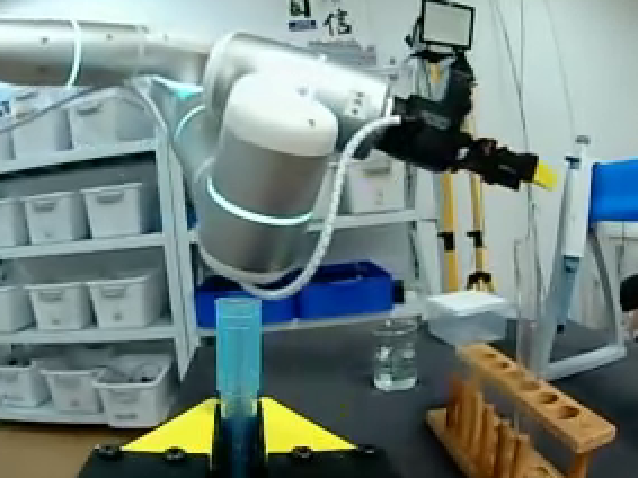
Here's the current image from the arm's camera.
- What's the camera's distance to the spot at pixel (526, 210)?
- 2.70 m
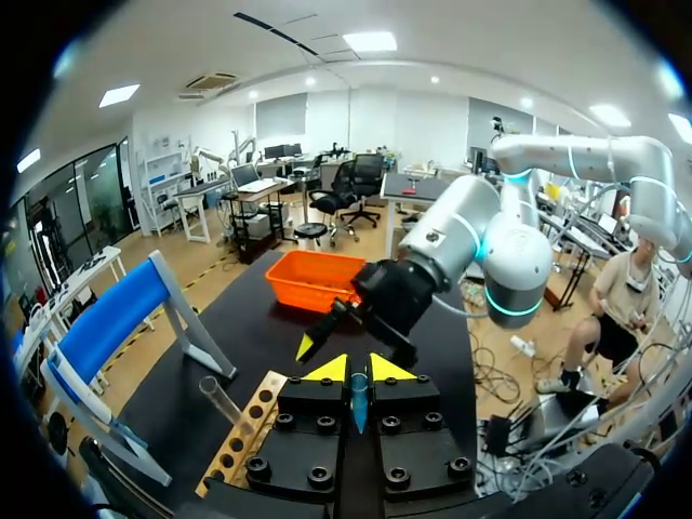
- What's the camera's distance to the spot at pixel (358, 85)?
- 3.77 m
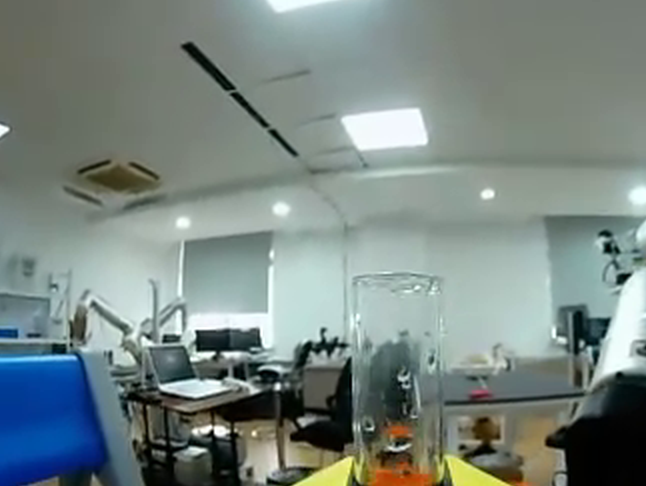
- What's the camera's distance to the spot at pixel (323, 179)?
- 4.14 m
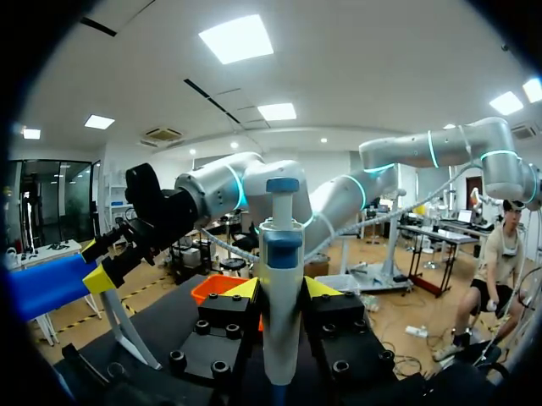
- What's the camera's distance to the spot at pixel (394, 134)?
- 3.11 m
